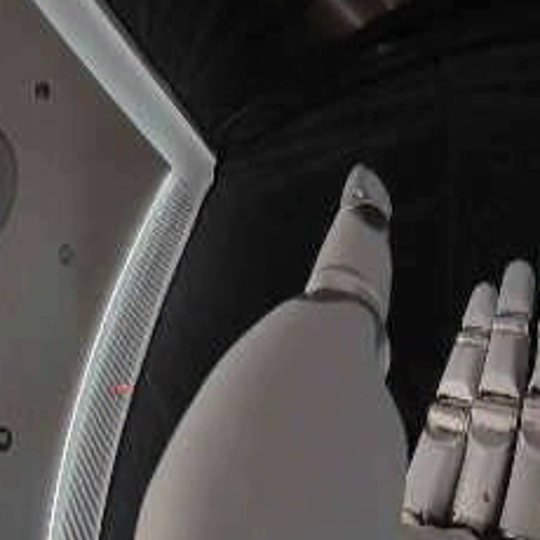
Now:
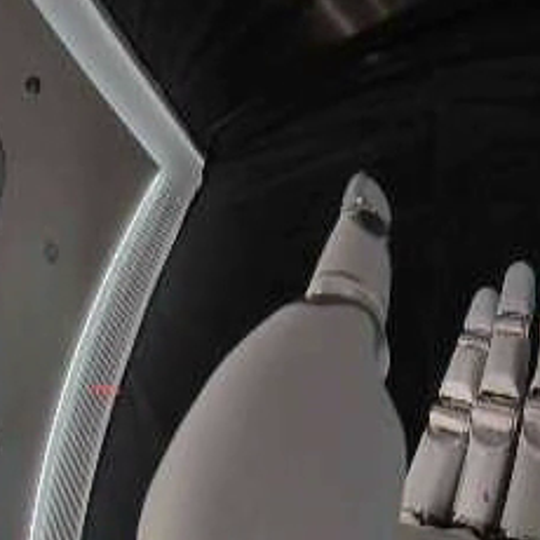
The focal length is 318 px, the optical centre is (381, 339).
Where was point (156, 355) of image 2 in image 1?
[171, 353]
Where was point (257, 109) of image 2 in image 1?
[267, 104]
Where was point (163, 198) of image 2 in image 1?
[175, 197]
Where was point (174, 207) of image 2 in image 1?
[187, 206]
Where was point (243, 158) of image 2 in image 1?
[254, 154]
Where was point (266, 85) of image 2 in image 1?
[275, 81]
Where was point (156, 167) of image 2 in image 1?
[167, 167]
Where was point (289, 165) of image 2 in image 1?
[301, 160]
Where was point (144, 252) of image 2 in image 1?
[158, 251]
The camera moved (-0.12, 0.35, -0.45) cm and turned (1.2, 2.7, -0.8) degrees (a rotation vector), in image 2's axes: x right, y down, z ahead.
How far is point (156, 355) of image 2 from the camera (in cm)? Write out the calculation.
Same point in image 1: (171, 353)
Lens distortion: too large to triangulate
Estimated depth ≈ 114.5 cm
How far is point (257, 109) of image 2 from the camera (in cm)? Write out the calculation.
Same point in image 1: (267, 104)
Lens distortion: too large to triangulate
Estimated depth ≈ 130.2 cm
